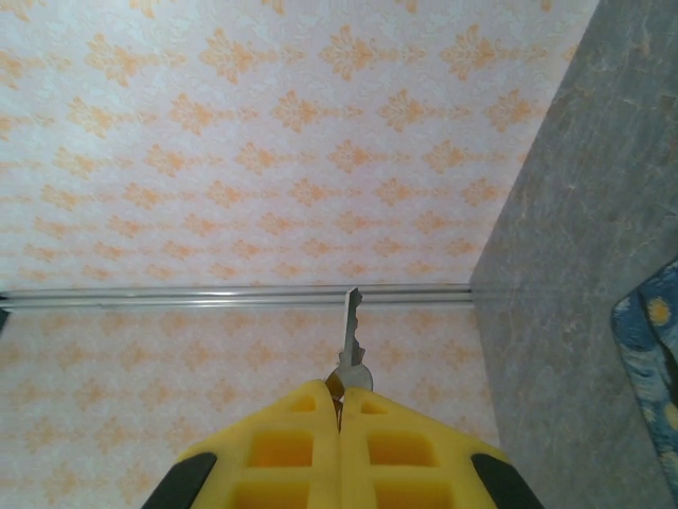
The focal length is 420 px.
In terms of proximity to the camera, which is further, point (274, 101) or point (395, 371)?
point (395, 371)

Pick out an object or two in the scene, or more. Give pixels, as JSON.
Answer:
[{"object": "small silver key", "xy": [349, 323]}]

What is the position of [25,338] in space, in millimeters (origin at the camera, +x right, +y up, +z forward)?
(-632, -175, 816)

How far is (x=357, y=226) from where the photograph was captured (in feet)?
2.201

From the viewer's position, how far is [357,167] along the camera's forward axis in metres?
0.559

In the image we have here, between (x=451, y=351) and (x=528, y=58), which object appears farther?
(x=451, y=351)

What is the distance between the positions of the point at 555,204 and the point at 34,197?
0.708 metres

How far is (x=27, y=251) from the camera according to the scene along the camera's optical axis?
72.8 centimetres

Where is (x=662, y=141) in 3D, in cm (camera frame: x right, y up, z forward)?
(22.5, 7.7, 28.9)

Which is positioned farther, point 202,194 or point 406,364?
point 406,364

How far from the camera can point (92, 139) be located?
51.8 cm

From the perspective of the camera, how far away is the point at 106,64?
432 millimetres

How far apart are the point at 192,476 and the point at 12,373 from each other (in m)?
0.964

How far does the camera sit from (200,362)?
0.779 meters

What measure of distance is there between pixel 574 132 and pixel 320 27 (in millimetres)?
268

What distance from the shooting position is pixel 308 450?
0.237ft

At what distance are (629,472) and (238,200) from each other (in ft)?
1.784

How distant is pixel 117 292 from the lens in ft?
2.753
